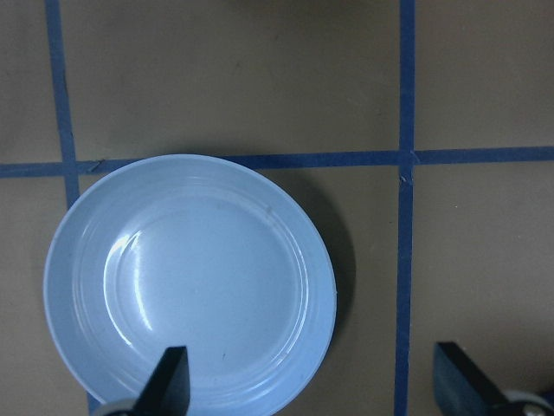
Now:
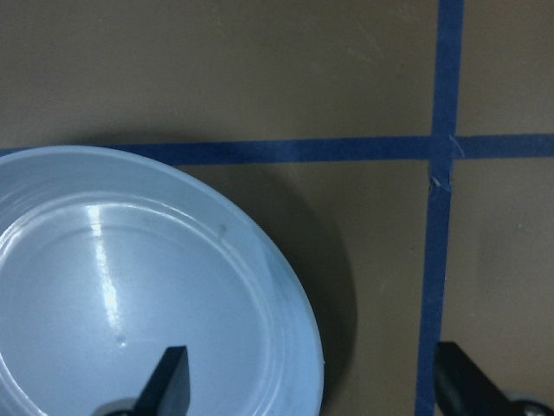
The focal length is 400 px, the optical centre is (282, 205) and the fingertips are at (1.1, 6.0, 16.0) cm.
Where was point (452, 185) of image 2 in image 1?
[413, 180]
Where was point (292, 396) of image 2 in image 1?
[313, 325]
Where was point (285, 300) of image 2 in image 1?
[309, 256]
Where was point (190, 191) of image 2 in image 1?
[252, 182]
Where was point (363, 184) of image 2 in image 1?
[358, 180]
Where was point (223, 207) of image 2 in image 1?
[274, 192]
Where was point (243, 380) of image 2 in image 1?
[279, 318]
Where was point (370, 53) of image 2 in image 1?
[361, 101]
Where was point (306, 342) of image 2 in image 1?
[324, 285]
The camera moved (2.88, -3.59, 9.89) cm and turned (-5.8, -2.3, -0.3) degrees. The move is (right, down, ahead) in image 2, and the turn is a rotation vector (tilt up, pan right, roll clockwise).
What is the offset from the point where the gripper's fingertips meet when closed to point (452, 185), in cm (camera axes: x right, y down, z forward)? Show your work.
In image 1: (413, 180)
Lens distortion: small
Without the rotation = (413, 180) rotated by (5.8, 2.3, 0.3) degrees = (433, 139)
Disparity in y = 139 - 185 = -46 px
Pixels from centre = 139 - 205 = -66 px
Depth = (focal length * move down - pixels from centre * move ahead) / disparity = (400 * (-3.59) - (-66) * 9.89) / (-46) = (-1436 - (-652.74)) / (-46) = -783.26 / (-46) = 17.0 cm
Right of the camera = (x - centre x) * depth / focal length = (452 - 282) * 17.0 / 400 = 7.2 cm
Down from the camera = (y - centre y) * depth / focal length = (185 - 205) * 17.0 / 400 = -0.8 cm
From the fingertips = (right, down, depth) - fingertips = (7.2, -0.8, 17.0) - (1.1, 6.0, 16.0) = (6.1, -6.8, 1.0) cm
Between the fingers? no
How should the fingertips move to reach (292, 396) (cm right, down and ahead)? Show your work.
In image 1: (313, 325)
Lens distortion: small
Without the rotation = (313, 325) rotated by (5.8, 2.3, 0.3) degrees = (328, 283)
Disparity in y = 283 - 396 = -113 px
Pixels from centre = 283 - 205 = 78 px
Depth = (focal length * move down - pixels from centre * move ahead) / disparity = (400 * (-3.59) - 78 * 9.89) / (-113) = (-1436 - 771.42) / (-113) = -2207.42 / (-113) = 19.5 cm
Right of the camera = (x - centre x) * depth / focal length = (292 - 282) * 19.5 / 400 = 0.5 cm
Down from the camera = (y - centre y) * depth / focal length = (396 - 205) * 19.5 / 400 = 9.3 cm
From the fingertips = (right, down, depth) - fingertips = (0.5, 9.3, 19.5) - (1.1, 6.0, 16.0) = (-0.6, 3.3, 3.5) cm
Between the fingers? no
